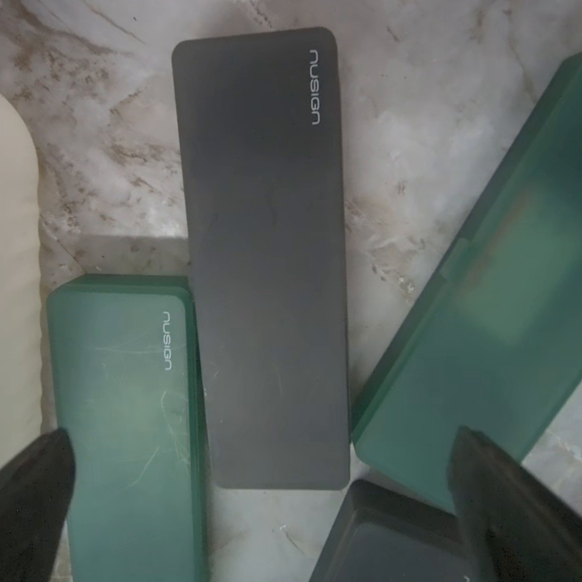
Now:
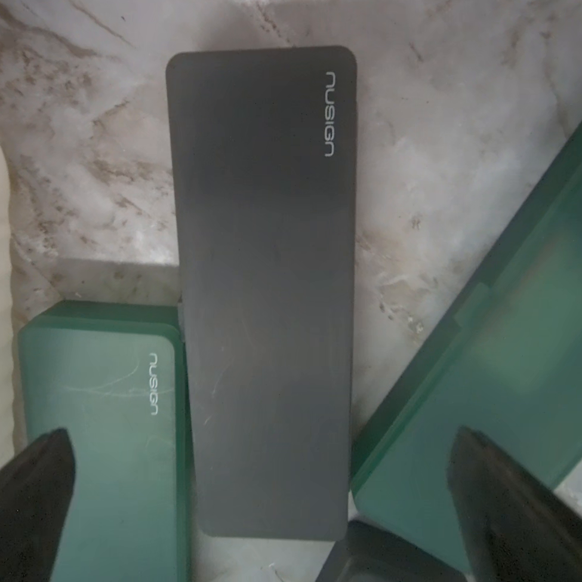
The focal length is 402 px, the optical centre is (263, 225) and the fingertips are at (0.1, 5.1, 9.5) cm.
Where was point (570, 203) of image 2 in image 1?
[537, 159]
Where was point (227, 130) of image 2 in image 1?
[225, 106]
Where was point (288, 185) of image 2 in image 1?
[281, 153]
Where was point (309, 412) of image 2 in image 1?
[309, 365]
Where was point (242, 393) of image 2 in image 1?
[247, 348]
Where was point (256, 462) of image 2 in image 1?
[263, 415]
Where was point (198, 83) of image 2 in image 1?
[199, 67]
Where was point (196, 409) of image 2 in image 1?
[206, 364]
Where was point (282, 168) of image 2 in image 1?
[275, 138]
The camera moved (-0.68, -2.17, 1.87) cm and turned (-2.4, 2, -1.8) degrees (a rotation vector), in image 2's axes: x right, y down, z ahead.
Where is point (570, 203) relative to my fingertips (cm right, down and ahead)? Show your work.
In image 1: (537, 159)
Lens distortion: small
With the camera's turn undone = (537, 159) rotated by (2.4, -2, 1.8) degrees = (521, 152)
Disparity in y = 152 - 203 = -51 px
Pixels from centre = 152 - 225 = -73 px
Depth = (focal length * move down - pixels from centre * move ahead) / disparity = (402 * (-2.17) - (-73) * 1.87) / (-51) = (-872.34 - (-136.51)) / (-51) = -735.83 / (-51) = 14.4 cm
Right of the camera = (x - centre x) * depth / focal length = (570 - 263) * 14.4 / 402 = 11.0 cm
Down from the camera = (y - centre y) * depth / focal length = (203 - 225) * 14.4 / 402 = -0.8 cm
From the fingertips = (right, down, depth) - fingertips = (11.0, -0.8, 14.4) - (0.1, 5.1, 9.5) = (10.9, -5.9, 4.9) cm
Between the fingers? no
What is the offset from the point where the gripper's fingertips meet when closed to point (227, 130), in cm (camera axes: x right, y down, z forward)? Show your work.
In image 1: (225, 106)
Lens distortion: small
With the camera's turn undone = (225, 106) rotated by (2.4, -2, 1.8) degrees = (214, 86)
Disparity in y = 86 - 130 = -44 px
Pixels from centre = 86 - 225 = -139 px
Depth = (focal length * move down - pixels from centre * move ahead) / disparity = (402 * (-2.17) - (-139) * 1.87) / (-44) = (-872.34 - (-259.93)) / (-44) = -612.41 / (-44) = 13.9 cm
Right of the camera ~ -1.3 cm
Down from the camera ~ -3.1 cm
From the fingertips = (right, down, depth) - fingertips = (-1.3, -3.1, 13.9) - (0.1, 5.1, 9.5) = (-1.4, -8.2, 4.4) cm
Between the fingers? no
